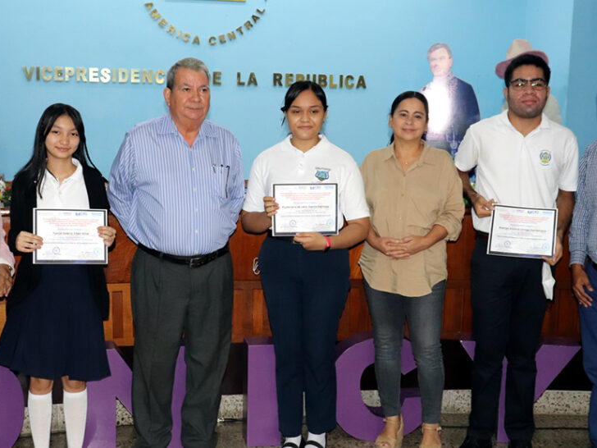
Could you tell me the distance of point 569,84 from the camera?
5618 millimetres

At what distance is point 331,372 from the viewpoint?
110 inches

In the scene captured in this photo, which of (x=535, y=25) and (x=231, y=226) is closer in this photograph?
(x=231, y=226)

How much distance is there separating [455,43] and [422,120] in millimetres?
3811

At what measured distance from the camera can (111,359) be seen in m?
2.86

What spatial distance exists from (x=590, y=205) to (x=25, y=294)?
2392 millimetres

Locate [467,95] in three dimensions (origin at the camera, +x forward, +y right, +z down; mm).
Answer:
(5974, 1575, -1194)

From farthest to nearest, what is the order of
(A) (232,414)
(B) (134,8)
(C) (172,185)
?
1. (B) (134,8)
2. (A) (232,414)
3. (C) (172,185)

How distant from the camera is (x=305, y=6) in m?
5.84

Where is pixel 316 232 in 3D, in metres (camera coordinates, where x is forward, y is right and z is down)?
(2.60, 0.07, 0.04)

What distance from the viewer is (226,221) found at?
2.66 m

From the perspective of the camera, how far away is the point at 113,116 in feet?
18.4

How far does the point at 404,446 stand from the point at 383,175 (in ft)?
4.32

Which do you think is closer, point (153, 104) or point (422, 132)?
point (422, 132)

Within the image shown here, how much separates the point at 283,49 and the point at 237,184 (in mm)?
3415

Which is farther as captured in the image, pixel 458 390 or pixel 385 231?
pixel 458 390

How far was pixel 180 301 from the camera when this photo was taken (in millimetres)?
2600

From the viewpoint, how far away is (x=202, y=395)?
108 inches

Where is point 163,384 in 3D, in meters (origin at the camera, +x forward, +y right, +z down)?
(2.69, -0.57, 0.68)

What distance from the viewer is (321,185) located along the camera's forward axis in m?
2.58

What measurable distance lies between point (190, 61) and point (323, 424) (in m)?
1.64

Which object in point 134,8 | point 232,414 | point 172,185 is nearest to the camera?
point 172,185

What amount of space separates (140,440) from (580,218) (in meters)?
2.16
